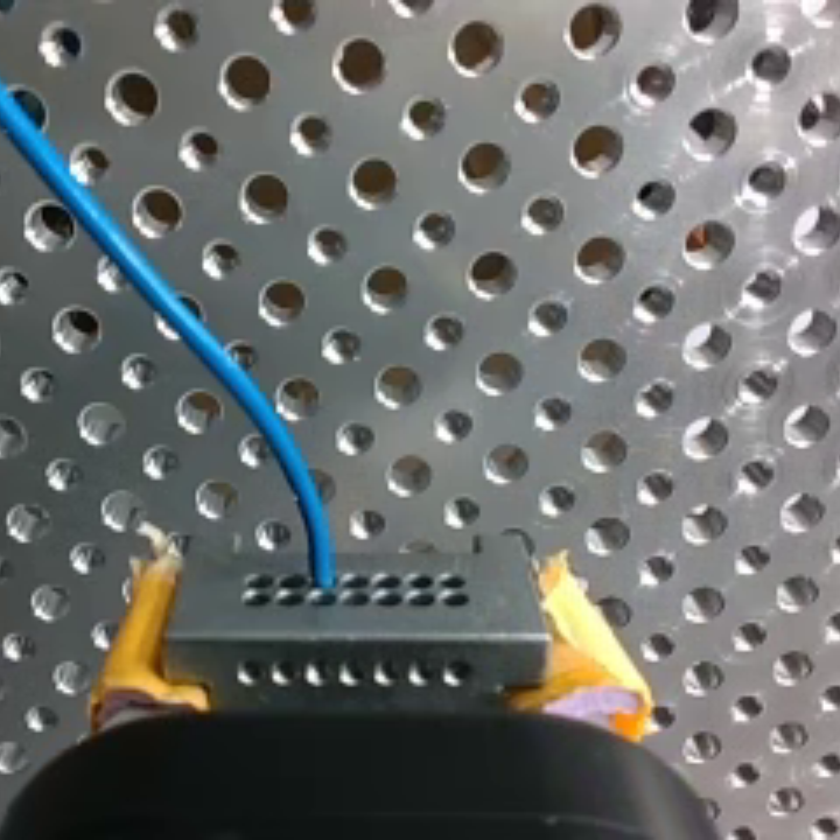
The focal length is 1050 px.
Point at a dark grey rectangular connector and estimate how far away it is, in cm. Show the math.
Location: (425, 638)
Edges: (168, 639), (542, 623)
Apparent size = √((542 - 168)² + (639 - 623)²) = 374 px
Real size ≈ 4.1 cm
Distance from the camera = focal length × real size / apparent size = 1050 × 4.1 / 374 = 11.5 cm
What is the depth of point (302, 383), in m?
0.21
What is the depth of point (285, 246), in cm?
19.7
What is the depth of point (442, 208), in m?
0.19
